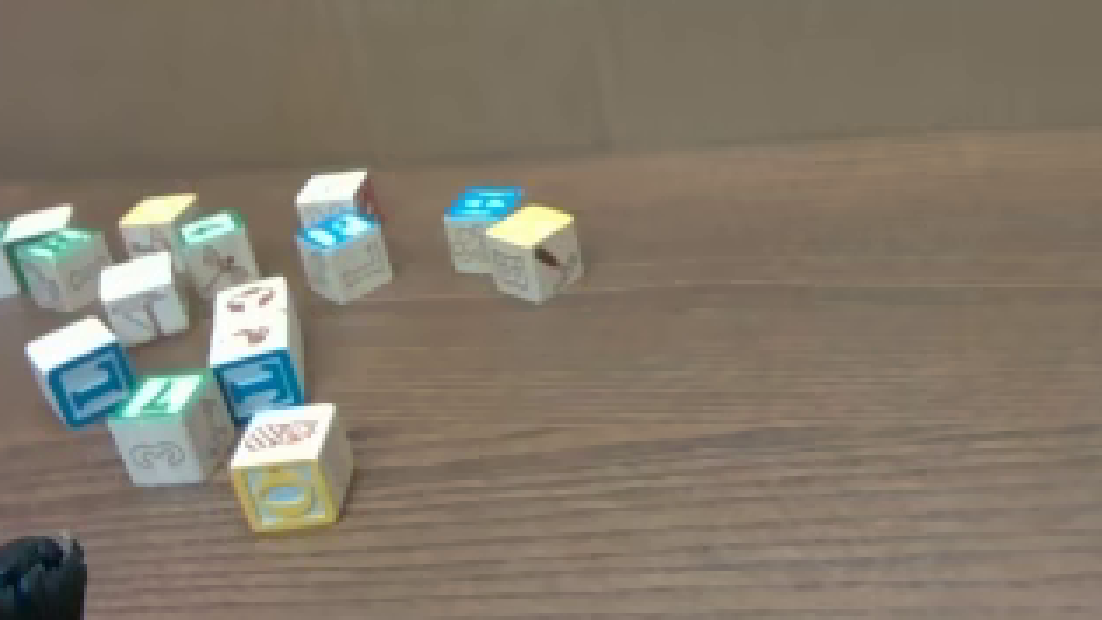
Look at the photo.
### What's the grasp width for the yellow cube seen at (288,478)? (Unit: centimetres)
approx. 3.9 centimetres

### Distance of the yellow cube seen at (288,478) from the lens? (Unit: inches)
approx. 14.9 inches

